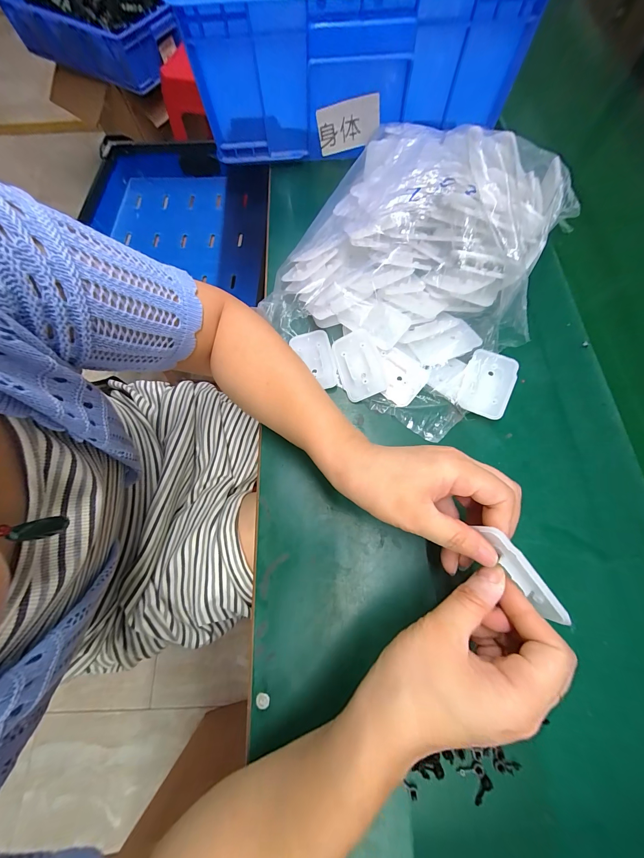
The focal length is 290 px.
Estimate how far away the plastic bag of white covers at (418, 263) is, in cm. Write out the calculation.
Endpoints: (511, 131), (369, 407)
True size ~ 31.6 cm
Size in pixels = sqrt((511 - 369)**2 + (407 - 131)**2) = 310 px
Distance from the camera = focal length * true size / size in pixels = 290 * 31.6 / 310 = 29.6 cm
